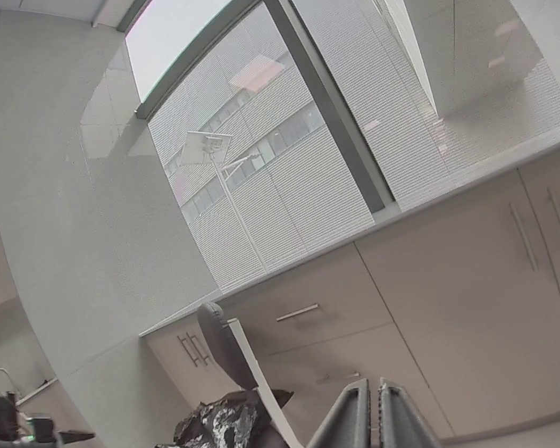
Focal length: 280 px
**Report the depth value at the surface at (294, 84). Answer in meters.**
approx. 1.10 m

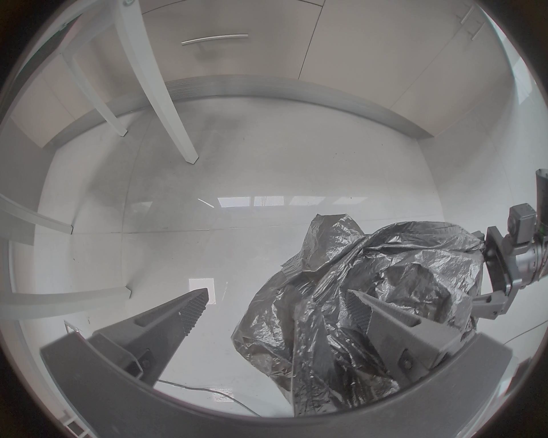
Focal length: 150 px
**Report the depth value at the surface at (258, 141). Answer in meters.**
approx. 0.38 m

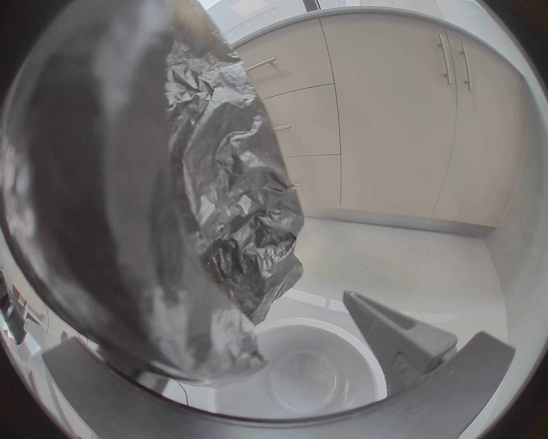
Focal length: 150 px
**Report the depth value at the surface at (368, 104). Answer in meters.**
approx. 0.31 m

